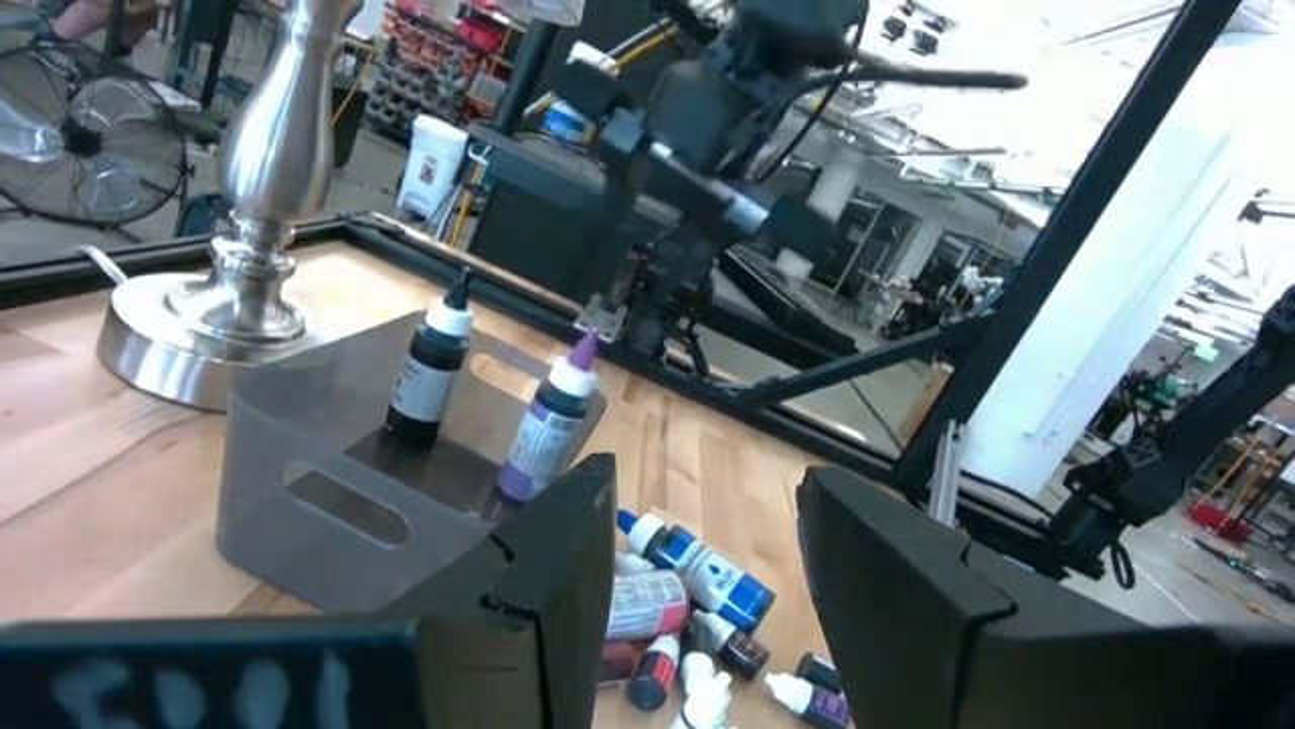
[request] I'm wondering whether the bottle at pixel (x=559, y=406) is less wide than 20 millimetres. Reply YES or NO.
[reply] NO
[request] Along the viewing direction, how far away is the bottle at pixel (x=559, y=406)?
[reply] Looks like 413 millimetres.
